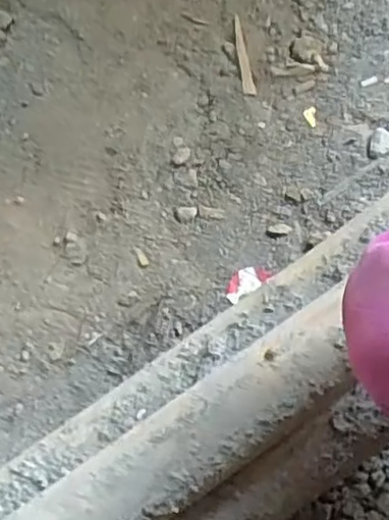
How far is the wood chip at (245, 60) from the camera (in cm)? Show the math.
Edges: (234, 15), (252, 96)
True size ≈ 10.6 cm
Apparent size = √((252 - 234)² + (96 - 15)²) = 83 px
Focal length ≈ 660 px
Depth = focal length × true size / apparent size = 660 × 10.6 / 83 = 84.3 cm
